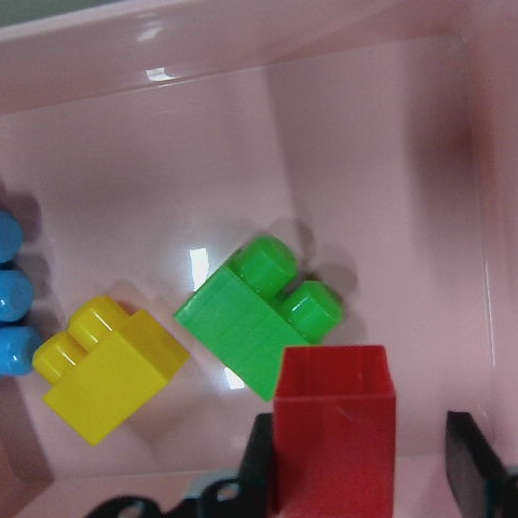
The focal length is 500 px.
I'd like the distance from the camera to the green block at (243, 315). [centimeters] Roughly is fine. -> 24 cm.
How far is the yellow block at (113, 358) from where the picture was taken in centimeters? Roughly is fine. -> 25 cm.
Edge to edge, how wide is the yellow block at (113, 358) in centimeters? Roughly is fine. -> 7 cm.
